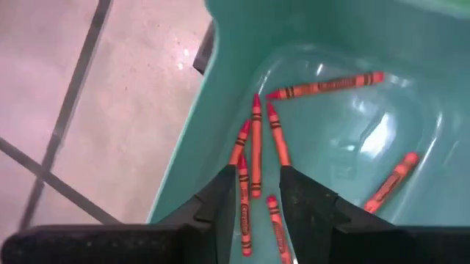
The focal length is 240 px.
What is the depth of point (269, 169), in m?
0.212
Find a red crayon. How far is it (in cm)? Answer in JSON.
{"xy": [240, 141], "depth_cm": 21.0}
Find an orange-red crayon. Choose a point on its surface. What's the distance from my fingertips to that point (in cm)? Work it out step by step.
Where the fingertips would meet: at (259, 175), depth ≈ 11.0 cm
Orange-red crayon: at (371, 78), depth ≈ 18.9 cm
Ahead = object depth − fingertip depth = 18.9 − 11.0 = 7.9 cm
Right of the fingertips ≈ 9.7 cm
Down from the fingertips ≈ -6.4 cm
Total distance = √(ahead² + right² + down²) = √(7.9² + 9.7² + (-6.4)²) = 14.1 cm
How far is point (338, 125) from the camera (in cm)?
19.8
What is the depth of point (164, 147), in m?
0.248
